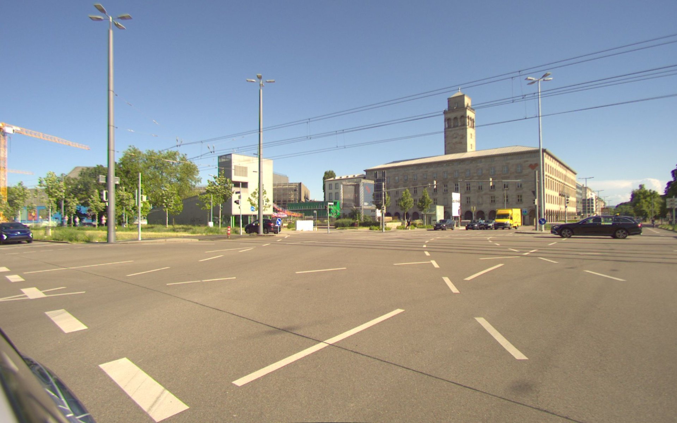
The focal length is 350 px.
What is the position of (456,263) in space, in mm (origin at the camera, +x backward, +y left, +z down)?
(-10112, -3534, 1486)

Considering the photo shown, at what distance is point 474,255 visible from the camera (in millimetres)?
12227

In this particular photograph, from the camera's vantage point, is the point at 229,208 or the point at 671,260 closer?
the point at 671,260

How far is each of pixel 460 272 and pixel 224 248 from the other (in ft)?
37.5

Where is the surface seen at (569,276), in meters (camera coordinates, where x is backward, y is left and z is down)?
(-7.84, -5.26, 1.42)

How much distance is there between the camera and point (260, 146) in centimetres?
3324

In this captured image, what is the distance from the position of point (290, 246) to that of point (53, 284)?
10.4 meters

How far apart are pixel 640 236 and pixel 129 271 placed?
90.4ft

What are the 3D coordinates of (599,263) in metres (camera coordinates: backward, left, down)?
(-9.81, -7.42, 1.44)

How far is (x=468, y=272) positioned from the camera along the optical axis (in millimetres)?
8492

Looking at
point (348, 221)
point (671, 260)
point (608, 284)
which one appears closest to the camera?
point (608, 284)

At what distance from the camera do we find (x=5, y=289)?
7.48 m

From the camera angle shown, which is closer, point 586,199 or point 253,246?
point 253,246

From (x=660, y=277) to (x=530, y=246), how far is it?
27.3 feet

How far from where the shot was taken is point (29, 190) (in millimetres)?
39173

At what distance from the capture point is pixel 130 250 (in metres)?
16.3

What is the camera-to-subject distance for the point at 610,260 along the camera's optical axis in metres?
10.2

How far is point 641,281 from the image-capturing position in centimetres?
703

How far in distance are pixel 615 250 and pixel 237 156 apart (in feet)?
196

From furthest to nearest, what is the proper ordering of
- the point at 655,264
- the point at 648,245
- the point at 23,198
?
the point at 23,198 > the point at 648,245 > the point at 655,264

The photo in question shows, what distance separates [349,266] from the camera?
9.97 metres

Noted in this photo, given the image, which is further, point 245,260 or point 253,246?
point 253,246

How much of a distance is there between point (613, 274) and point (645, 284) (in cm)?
120
